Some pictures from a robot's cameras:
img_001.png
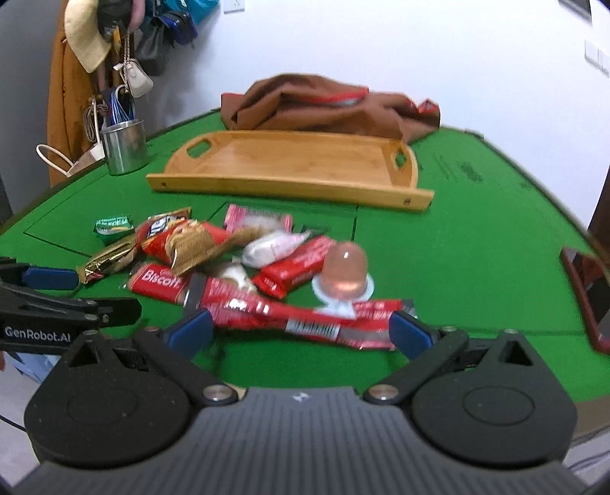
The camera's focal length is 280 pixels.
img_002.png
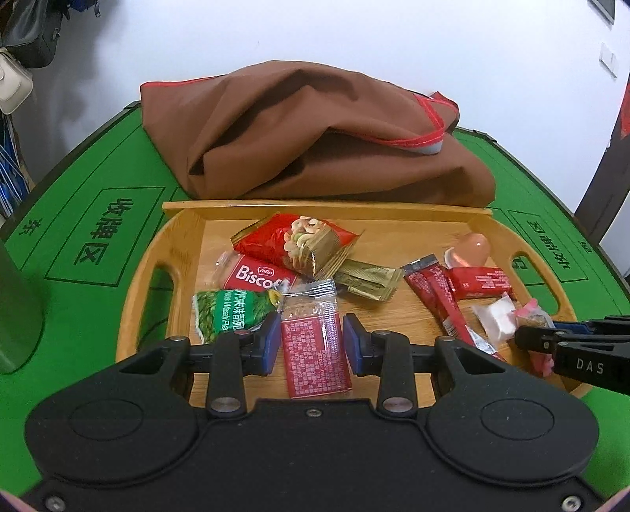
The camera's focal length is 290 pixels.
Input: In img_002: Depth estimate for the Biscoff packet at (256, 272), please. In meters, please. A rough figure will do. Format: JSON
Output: {"result_m": 0.21}
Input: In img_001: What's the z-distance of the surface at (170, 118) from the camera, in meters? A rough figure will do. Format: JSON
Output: {"result_m": 1.08}
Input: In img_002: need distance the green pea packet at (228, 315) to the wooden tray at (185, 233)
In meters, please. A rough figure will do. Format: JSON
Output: {"result_m": 0.10}
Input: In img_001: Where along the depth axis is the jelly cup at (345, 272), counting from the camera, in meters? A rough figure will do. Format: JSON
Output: {"result_m": 0.20}
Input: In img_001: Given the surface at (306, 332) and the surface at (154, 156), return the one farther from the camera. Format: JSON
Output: {"result": "surface at (154, 156)"}
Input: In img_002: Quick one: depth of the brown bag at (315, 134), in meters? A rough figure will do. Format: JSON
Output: {"result_m": 0.22}
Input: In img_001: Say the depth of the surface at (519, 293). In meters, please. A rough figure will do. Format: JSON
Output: {"result_m": 0.21}
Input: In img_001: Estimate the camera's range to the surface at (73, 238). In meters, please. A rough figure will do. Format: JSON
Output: {"result_m": 0.27}
